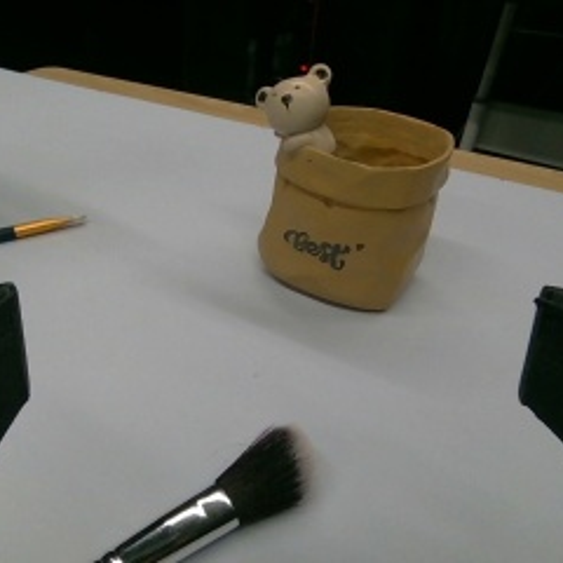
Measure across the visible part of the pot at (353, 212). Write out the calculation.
Actual size ≈ 9.8 cm
Opposite edges: (301, 291), (361, 108)
Size in pixels = sqrt((361 - 301)^2 + (291 - 108)^2) = 193 px
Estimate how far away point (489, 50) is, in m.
1.425
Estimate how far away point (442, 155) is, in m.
0.228
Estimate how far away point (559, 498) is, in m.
0.171
